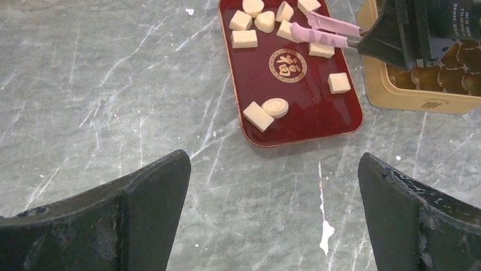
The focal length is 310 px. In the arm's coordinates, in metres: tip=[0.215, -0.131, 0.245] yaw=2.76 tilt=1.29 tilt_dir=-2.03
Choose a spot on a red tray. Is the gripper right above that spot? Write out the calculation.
Red tray: at (325, 115)
Spot straight below the gripper: (225, 210)
Offset right in the picture ≈ 0.126 m
Offset up in the picture ≈ 0.132 m
Picture right, in the arm's axes = (cos(yaw), sin(yaw)) = (cos(2.76), sin(2.76)) = (-0.928, 0.372)
Picture up, in the arm's axes = (-sin(yaw), cos(yaw)) = (-0.372, -0.928)
Move = offset right · picture right + offset up · picture up = 0.126 · (-0.928, 0.372) + 0.132 · (-0.372, -0.928) = (-0.166, -0.076) m
Target = tip + move = (0.215, -0.131) + (-0.166, -0.076) = (0.049, -0.207) m
Length of the move = √((-0.166)² + (-0.076)²) = 0.183 m
Lined up (within 0.02 m)? 0.183 ≥ 0.02, so no
